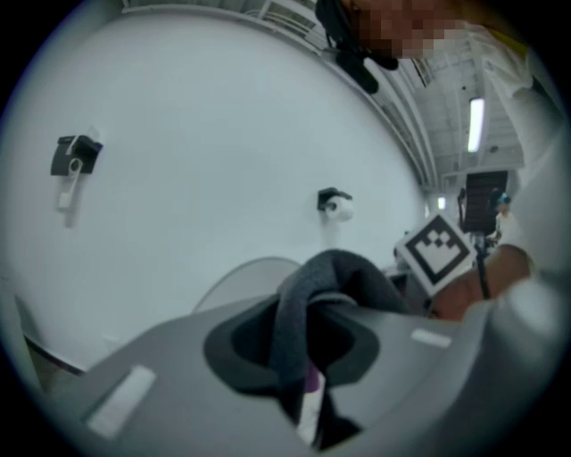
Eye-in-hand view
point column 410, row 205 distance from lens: 1.781 meters
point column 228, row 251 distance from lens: 0.441 meters
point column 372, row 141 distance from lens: 1.035 meters
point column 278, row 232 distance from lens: 0.539 meters
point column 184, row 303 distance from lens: 0.356 meters
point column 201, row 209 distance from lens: 0.394 meters
